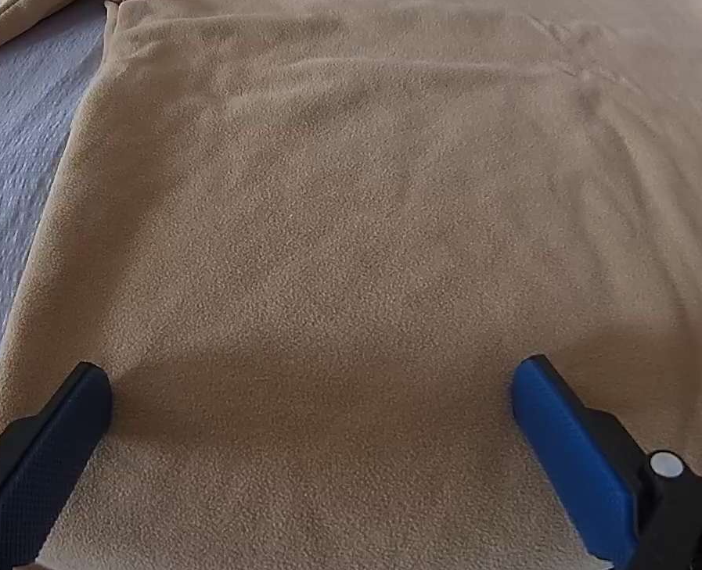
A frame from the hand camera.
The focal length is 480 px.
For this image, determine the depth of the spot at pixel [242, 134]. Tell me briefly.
About 0.154 meters from the camera.
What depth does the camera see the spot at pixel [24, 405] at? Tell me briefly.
Somewhere near 0.103 meters.
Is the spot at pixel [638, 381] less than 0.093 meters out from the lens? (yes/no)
no
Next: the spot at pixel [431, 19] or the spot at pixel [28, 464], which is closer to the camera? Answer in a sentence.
It's the spot at pixel [28, 464].
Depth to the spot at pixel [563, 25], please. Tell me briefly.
About 0.201 meters from the camera.
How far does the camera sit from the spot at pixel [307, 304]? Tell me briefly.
About 0.128 meters.
